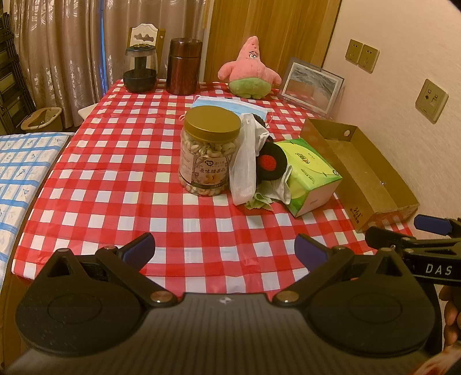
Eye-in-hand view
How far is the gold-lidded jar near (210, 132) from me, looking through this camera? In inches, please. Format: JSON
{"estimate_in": 11.9}

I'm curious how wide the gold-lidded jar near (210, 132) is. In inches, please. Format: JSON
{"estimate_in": 3.3}

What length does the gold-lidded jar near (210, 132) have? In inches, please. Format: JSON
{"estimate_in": 6.2}

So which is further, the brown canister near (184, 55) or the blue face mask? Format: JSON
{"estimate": "brown canister"}

